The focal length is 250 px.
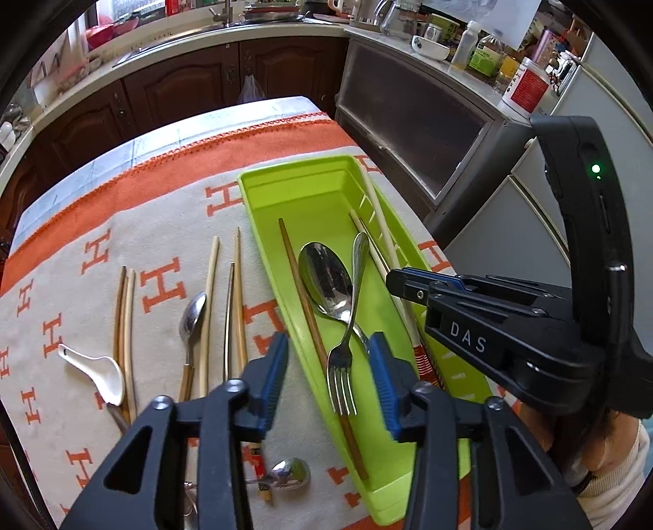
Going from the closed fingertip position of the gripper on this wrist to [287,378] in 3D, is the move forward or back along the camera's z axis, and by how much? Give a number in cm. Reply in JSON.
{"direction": "forward", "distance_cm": 4.9}

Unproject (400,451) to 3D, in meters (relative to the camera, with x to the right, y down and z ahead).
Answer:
(0.061, 0.140, 0.159)

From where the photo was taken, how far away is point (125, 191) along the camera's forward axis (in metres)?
0.24

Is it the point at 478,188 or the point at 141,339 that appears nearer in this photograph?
the point at 141,339

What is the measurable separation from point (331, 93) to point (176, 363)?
39.85 inches

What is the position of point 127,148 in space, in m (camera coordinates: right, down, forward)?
(-0.335, -0.219, 0.285)

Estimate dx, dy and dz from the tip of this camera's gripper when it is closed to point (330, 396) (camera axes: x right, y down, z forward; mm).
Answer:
(4, 54, 42)

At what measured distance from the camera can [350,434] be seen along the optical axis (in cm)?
16.1

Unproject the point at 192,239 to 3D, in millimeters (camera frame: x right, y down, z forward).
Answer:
(-131, -36, 221)

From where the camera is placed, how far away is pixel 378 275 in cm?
22.7

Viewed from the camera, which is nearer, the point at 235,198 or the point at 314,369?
the point at 314,369

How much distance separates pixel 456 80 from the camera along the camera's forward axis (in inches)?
14.26

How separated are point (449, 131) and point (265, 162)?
0.47 metres

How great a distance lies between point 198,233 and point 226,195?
2.19 inches

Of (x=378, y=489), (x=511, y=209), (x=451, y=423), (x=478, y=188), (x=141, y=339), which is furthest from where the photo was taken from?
(x=478, y=188)

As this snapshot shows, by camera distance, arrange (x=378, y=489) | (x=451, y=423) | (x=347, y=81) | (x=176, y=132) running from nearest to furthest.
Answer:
(x=451, y=423) < (x=378, y=489) < (x=176, y=132) < (x=347, y=81)

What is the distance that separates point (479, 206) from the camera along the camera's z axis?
54.3 centimetres

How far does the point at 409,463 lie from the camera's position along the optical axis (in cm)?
15.4

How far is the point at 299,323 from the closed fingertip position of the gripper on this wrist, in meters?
0.07

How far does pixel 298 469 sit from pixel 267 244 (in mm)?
192

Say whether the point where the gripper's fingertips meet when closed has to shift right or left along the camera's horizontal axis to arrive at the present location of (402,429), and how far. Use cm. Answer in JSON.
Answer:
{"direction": "right", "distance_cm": 2.5}

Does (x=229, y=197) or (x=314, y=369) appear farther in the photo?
(x=229, y=197)

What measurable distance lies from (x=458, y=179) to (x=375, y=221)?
442 millimetres

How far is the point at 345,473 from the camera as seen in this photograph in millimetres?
148

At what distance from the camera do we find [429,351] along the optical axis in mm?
195

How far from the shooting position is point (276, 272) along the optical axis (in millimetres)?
216

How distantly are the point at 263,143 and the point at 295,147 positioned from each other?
4.5cm
